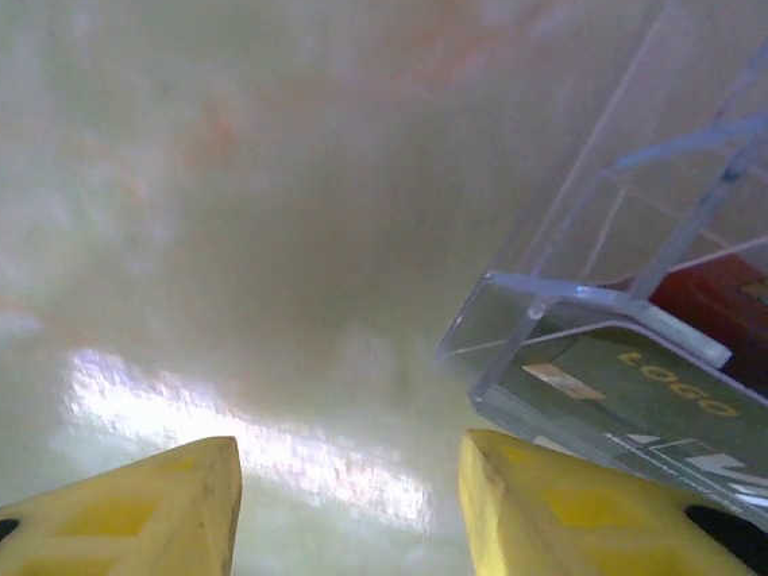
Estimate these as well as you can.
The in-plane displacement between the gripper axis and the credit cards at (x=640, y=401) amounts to 4 cm to the right and 2 cm up.
